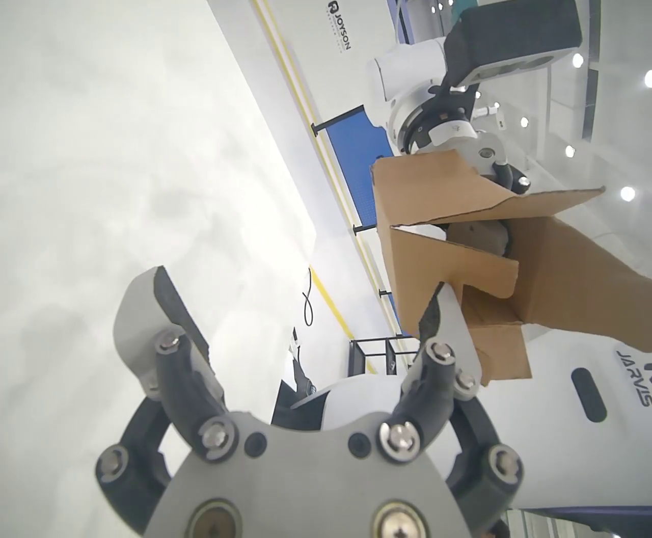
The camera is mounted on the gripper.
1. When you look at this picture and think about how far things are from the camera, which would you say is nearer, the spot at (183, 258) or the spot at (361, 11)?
The spot at (183, 258).
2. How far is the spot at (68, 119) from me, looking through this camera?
Around 0.21 m.
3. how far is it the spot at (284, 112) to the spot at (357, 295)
Around 2.15 m.
